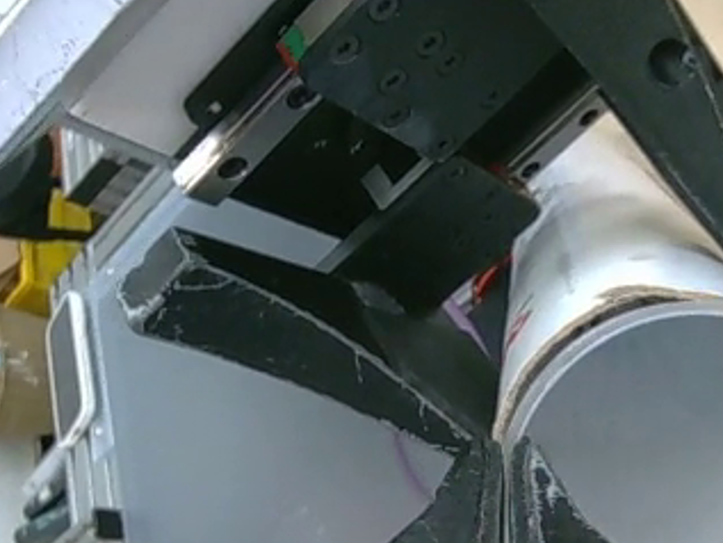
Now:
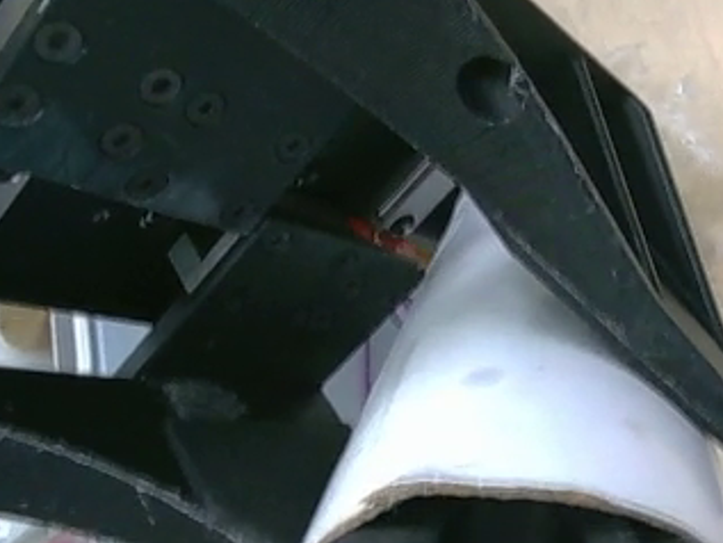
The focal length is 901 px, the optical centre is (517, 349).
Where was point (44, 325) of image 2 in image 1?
out of view
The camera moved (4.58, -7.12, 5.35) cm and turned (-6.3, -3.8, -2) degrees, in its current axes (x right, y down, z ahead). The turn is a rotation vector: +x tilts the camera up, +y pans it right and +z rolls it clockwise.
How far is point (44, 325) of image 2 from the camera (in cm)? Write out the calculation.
Match in image 1: out of view, so can't triangulate
Depth ≈ 217.0 cm
